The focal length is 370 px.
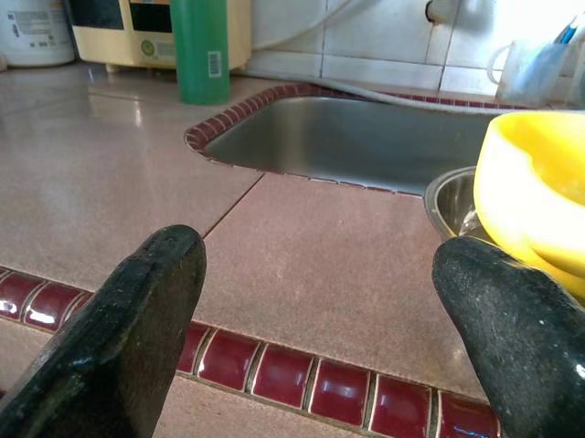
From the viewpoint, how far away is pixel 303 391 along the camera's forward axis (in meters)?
0.13

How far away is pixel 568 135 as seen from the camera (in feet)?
0.60

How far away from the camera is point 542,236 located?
0.12m

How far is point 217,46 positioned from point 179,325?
0.39 meters

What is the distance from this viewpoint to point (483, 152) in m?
0.15

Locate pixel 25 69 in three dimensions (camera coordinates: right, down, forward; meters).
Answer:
(-0.426, -0.231, 0.562)

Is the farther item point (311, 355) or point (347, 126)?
point (347, 126)

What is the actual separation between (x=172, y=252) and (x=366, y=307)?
0.335 ft

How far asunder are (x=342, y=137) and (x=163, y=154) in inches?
13.04

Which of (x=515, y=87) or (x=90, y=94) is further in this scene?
(x=515, y=87)

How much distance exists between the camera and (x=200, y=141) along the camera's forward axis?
339mm

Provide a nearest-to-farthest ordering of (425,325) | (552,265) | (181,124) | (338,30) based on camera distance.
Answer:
(552,265) → (425,325) → (181,124) → (338,30)

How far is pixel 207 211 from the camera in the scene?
0.729 feet

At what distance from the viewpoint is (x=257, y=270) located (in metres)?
0.18

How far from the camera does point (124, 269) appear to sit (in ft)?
0.24

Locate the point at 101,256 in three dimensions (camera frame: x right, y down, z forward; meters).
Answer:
(-0.099, 0.020, 0.181)

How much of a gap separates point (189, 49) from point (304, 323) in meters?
0.35

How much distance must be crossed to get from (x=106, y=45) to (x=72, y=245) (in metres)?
0.44

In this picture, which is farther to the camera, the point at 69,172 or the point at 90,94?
the point at 90,94

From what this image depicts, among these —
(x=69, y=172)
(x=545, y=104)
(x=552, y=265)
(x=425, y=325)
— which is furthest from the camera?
(x=545, y=104)

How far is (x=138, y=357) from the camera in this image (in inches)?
2.47

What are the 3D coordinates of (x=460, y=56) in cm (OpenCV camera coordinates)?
(25.0, -24.9, 55.8)

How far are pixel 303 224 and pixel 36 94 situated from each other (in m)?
0.42
